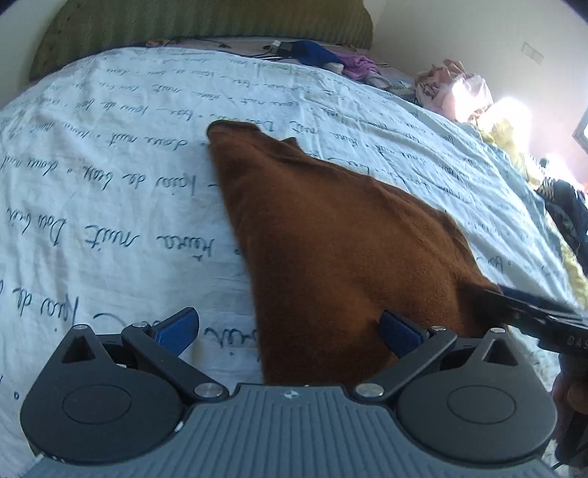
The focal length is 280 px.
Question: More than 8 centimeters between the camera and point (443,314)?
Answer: Yes.

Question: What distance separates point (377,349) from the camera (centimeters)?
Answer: Around 12.1 centimeters.

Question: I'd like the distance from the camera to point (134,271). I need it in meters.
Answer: Around 0.164 meters.

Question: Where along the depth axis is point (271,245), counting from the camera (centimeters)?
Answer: Around 16.7 centimeters.

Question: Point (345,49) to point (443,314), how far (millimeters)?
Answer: Around 1780 millimeters.

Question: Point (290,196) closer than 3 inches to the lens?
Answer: No.

